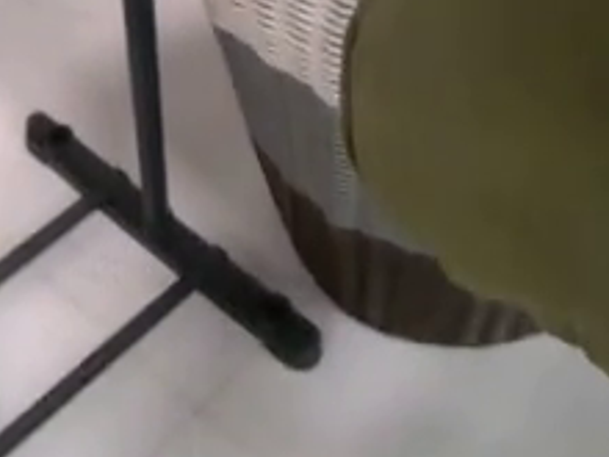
Going by depth from the camera, is pixel <286, 56> the nearer one relative to pixel <128, 181>? (Y/N) Answer: Y
What's the as-the-crow-flies distance from pixel <286, 56> to pixel <566, 447>? Answer: Approx. 42 centimeters
Between pixel <81, 142> and pixel <380, 452>, which is nearer the lens? Answer: Pixel <380, 452>
Determine the distance from pixel <128, 181> to pixel <380, 452>. Answer: Approx. 34 centimeters
please estimate depth for pixel <15, 195> Answer: Approx. 89 centimeters
